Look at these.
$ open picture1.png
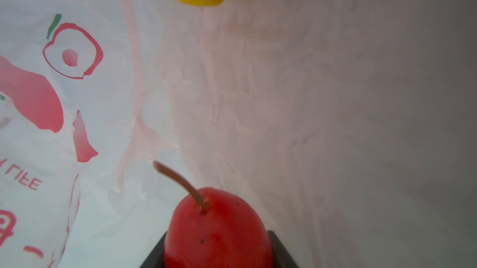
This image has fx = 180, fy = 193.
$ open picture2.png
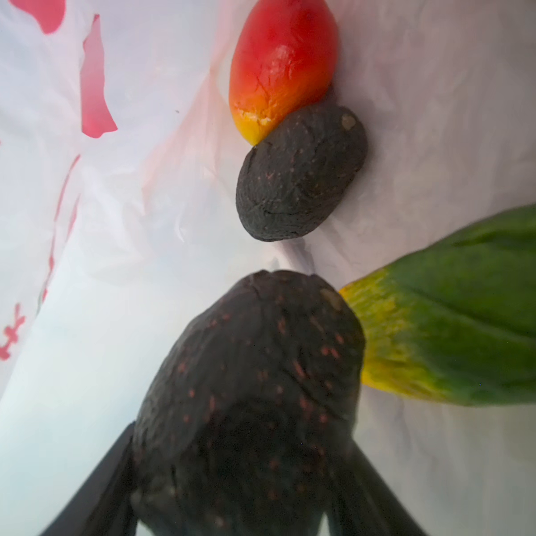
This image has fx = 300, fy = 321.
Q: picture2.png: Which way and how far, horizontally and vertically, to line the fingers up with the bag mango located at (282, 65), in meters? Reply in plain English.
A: Jog 0.025 m right and 0.103 m up.
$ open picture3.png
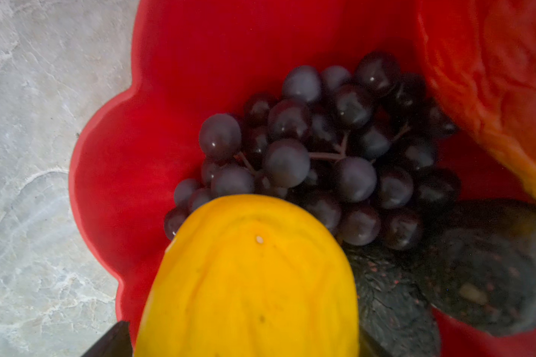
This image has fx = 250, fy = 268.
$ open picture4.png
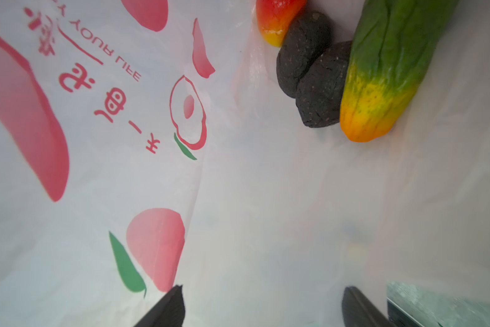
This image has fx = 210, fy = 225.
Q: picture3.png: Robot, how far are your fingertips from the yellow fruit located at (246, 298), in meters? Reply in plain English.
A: Looks like 0.039 m.
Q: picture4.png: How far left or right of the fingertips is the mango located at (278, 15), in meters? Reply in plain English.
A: About 0.018 m right, I think.
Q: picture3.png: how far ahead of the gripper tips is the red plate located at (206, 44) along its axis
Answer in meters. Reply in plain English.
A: Approx. 0.056 m.
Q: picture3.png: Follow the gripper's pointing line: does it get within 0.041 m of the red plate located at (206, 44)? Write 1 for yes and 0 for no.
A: 0
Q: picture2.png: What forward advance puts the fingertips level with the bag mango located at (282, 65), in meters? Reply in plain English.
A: I'd say 0.097 m.
